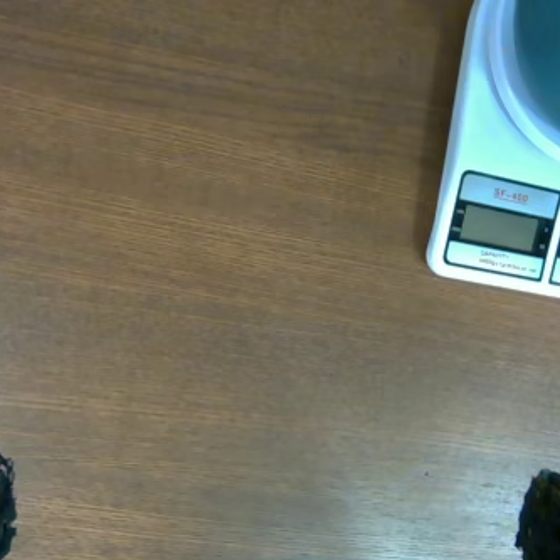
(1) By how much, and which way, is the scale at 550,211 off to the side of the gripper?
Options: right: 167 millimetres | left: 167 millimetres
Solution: right: 167 millimetres
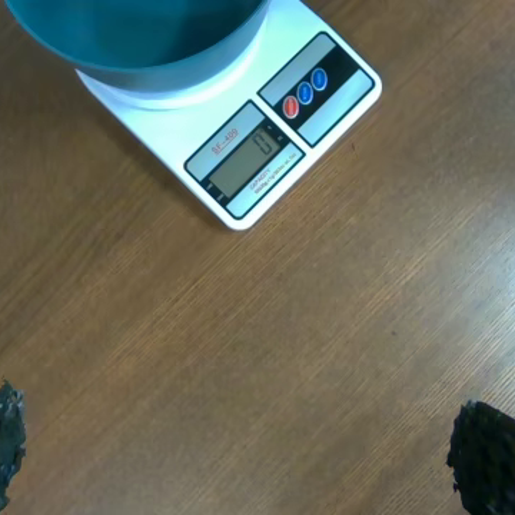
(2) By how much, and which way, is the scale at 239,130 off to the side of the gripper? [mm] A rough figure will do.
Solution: Left: 4 millimetres
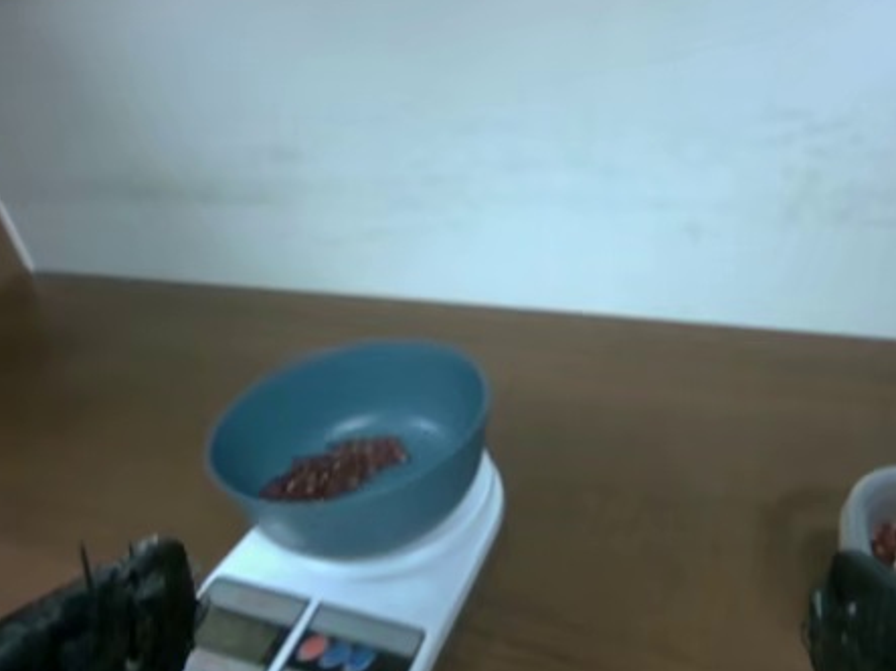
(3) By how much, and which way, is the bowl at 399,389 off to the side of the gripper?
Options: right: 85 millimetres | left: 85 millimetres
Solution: left: 85 millimetres
